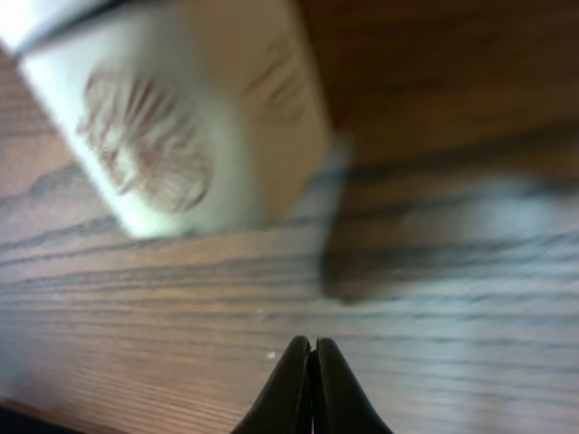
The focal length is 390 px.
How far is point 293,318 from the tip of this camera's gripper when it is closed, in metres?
0.022

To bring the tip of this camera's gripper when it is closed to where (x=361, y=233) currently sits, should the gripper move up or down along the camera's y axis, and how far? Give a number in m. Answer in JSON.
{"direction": "up", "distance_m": 0.031}

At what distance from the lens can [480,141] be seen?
67 mm

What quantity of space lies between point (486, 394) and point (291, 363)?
0.064m

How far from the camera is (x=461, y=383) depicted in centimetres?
10.6

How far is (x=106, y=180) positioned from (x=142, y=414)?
190mm

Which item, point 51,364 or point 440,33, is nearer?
point 440,33

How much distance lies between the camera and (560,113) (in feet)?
0.197

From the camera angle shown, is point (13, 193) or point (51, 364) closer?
point (13, 193)

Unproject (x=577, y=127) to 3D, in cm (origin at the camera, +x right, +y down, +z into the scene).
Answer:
(4.7, -1.5, 6.0)

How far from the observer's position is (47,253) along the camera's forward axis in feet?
0.472

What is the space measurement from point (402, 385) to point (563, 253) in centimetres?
6.4

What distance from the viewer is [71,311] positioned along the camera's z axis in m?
0.165

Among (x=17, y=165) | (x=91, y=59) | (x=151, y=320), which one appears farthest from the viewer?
(x=151, y=320)

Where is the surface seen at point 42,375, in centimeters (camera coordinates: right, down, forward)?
(-13.8, 8.9, 22.7)

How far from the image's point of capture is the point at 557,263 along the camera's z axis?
75 millimetres

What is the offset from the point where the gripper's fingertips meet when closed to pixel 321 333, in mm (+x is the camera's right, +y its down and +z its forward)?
(4, 0, 20)

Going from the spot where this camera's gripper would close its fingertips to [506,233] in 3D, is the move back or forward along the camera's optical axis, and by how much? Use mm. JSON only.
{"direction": "back", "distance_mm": 19}

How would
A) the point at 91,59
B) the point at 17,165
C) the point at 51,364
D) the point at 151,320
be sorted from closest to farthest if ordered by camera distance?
1. the point at 91,59
2. the point at 17,165
3. the point at 151,320
4. the point at 51,364

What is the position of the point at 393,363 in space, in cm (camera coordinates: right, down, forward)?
(3.0, 4.2, 11.1)

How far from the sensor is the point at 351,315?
0.347 feet

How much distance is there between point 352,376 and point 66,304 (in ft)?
0.449

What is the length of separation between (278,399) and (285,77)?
0.169 ft

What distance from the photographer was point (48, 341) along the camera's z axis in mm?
194

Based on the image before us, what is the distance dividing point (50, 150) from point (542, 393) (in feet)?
0.481

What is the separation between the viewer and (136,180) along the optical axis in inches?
2.28
